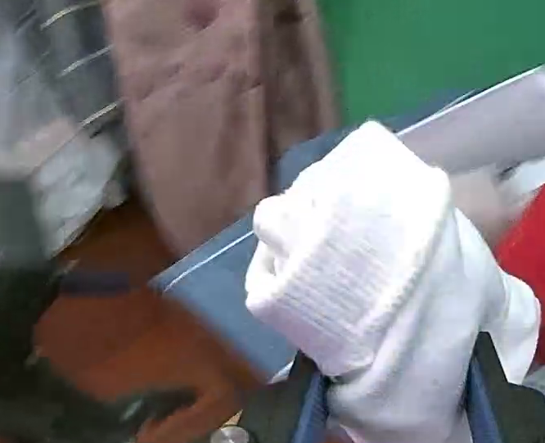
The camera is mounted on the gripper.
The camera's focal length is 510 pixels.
* **the rolled white underwear located at (380, 265) vs the spot at pixel (114, 223) closest:** the rolled white underwear located at (380, 265)
* **the spot at pixel (371, 115) distance from lens:** 79.3 centimeters
* **the spot at pixel (331, 406) distance to camera:** 11.3 centimeters
* **the spot at pixel (348, 330) depth:** 10.7 centimeters
* **camera depth of the spot at pixel (247, 352):** 34.8 centimeters
* **the spot at pixel (299, 42) camera distance:** 83.0 centimeters
* **the rolled white underwear located at (380, 265) / the spot at pixel (331, 406) distance:** 3.7 centimeters
